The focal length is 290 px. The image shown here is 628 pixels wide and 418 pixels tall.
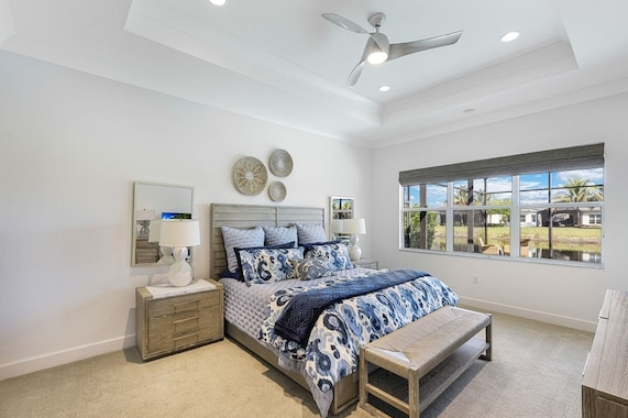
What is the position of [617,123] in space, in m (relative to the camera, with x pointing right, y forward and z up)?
(3.30, 3.30, 0.92)

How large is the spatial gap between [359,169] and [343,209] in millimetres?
866

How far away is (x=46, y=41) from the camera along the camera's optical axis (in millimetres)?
2337

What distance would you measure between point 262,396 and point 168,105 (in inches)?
118

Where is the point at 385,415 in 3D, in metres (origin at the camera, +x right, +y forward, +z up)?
(0.46, 1.87, -1.34)

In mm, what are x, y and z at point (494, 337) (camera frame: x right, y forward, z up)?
(1981, 3219, -1413)

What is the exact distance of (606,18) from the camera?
88.6 inches

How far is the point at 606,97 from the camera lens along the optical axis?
3.36m

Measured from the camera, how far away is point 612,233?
10.8 feet

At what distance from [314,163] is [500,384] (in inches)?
140

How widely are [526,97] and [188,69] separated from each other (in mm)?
3805

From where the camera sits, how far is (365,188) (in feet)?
18.3

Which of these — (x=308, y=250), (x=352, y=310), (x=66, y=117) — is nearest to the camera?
(x=352, y=310)

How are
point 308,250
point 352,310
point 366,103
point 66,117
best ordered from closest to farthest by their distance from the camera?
1. point 352,310
2. point 66,117
3. point 308,250
4. point 366,103

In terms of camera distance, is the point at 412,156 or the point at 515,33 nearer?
the point at 515,33

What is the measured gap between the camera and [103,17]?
2.10 m

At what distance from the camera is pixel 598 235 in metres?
3.47

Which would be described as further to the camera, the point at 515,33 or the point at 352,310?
the point at 515,33

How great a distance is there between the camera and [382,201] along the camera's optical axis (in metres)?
5.50

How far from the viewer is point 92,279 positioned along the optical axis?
270 cm

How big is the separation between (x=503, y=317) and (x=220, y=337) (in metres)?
3.54

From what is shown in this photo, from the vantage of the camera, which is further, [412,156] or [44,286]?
[412,156]

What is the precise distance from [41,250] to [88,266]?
14.7 inches
